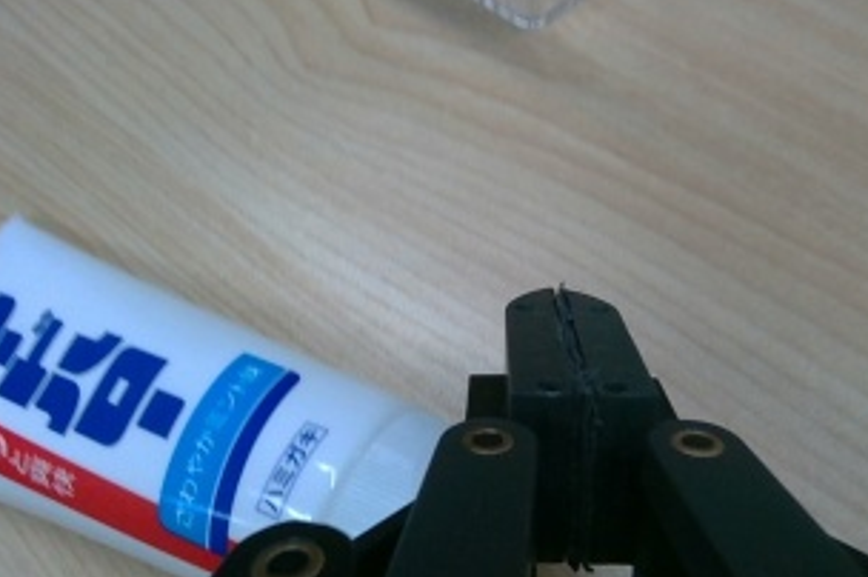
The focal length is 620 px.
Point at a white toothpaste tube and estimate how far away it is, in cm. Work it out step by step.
Location: (98, 407)
Endpoints: (99, 538), (207, 311)
Size in the image = √((207 − 99)² + (538 − 311)²) = 251 px
Actual size ≈ 4.7 cm
Distance = focal length × actual size ÷ size in the image = 620 × 4.7 ÷ 251 = 11.6 cm
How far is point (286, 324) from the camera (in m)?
0.146
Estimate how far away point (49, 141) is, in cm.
17.5
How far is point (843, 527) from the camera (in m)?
0.120
